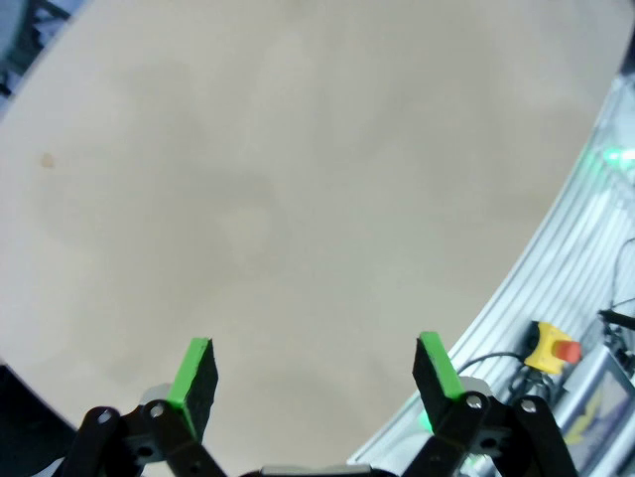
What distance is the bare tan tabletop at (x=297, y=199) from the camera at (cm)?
35.4 centimetres
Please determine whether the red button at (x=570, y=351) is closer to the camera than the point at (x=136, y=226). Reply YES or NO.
NO
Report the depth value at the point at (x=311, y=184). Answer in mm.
354 millimetres
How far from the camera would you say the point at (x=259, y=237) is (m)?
0.353 metres
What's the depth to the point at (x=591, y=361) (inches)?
21.8 inches
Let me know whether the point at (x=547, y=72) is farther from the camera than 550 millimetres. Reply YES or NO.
NO
